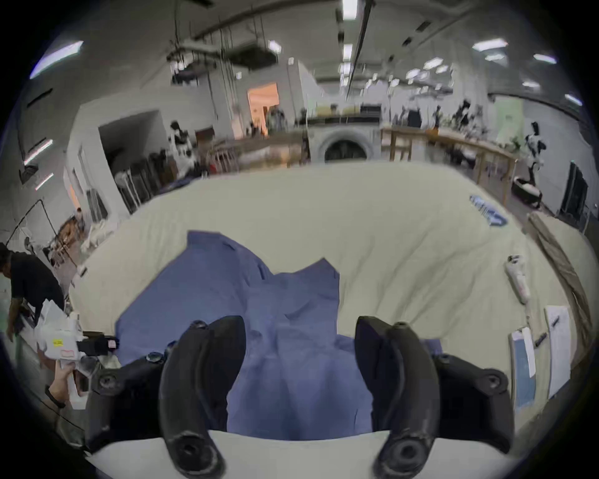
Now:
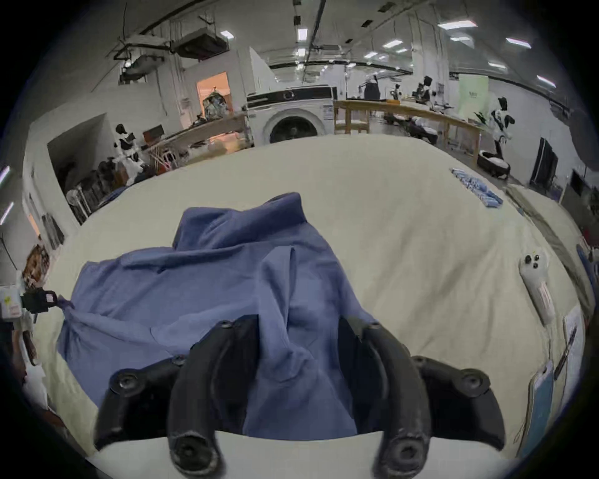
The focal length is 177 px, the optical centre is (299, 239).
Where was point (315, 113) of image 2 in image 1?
[365, 137]
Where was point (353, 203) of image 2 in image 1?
[395, 214]
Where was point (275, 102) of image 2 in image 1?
[330, 125]
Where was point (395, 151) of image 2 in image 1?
[428, 179]
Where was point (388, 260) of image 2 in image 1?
[412, 245]
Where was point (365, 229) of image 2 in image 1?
[401, 229]
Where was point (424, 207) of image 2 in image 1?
[439, 221]
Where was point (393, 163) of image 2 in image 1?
[424, 189]
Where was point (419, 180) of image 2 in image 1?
[440, 203]
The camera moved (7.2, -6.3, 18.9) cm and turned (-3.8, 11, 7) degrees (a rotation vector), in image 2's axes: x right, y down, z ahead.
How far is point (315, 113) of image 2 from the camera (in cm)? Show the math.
Match in image 1: (365, 137)
Lens distortion: too large to triangulate
Estimated depth ≈ 102.0 cm
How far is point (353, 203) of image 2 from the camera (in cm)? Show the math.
Match in image 1: (395, 214)
Lens distortion: too large to triangulate
Estimated depth ≈ 29.6 cm
